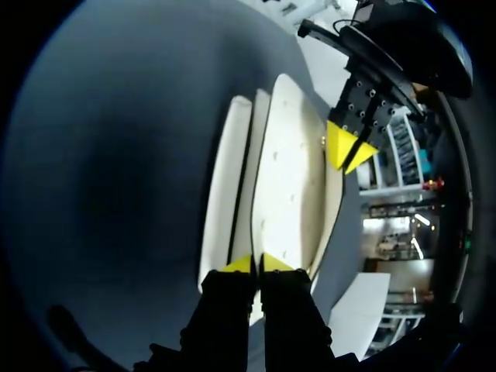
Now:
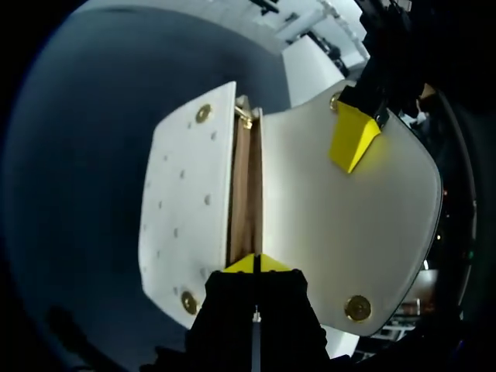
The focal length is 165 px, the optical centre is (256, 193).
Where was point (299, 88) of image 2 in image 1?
[320, 66]
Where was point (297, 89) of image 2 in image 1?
[317, 67]
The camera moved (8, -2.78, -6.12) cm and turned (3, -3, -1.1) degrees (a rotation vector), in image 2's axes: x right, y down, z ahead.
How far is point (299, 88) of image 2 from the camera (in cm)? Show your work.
In image 1: (320, 66)
Lens distortion: too large to triangulate
Depth ≈ 41.9 cm
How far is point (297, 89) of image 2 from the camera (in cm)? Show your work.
In image 1: (317, 67)
Lens distortion: too large to triangulate
Depth ≈ 42.8 cm
